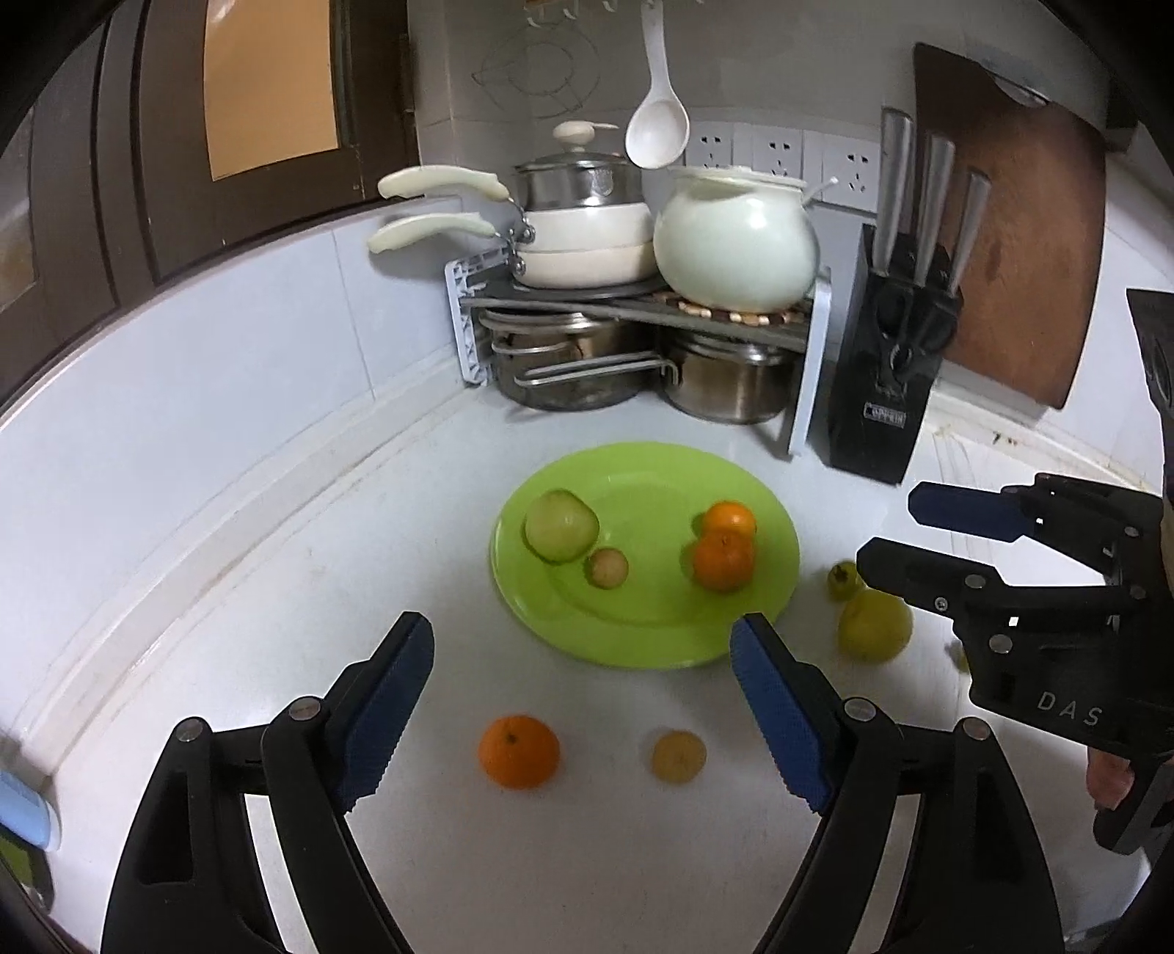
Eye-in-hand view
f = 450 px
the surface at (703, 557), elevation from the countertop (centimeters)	3.2
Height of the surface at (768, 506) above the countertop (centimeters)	1.9
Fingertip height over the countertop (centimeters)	13.4
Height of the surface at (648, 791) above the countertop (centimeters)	0.0
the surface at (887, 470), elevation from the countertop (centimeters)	1.7
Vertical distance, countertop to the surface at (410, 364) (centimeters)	6.3
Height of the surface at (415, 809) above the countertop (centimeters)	0.0
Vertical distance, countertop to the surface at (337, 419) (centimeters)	5.3
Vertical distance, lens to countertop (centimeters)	24.4
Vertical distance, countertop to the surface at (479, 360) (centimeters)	4.1
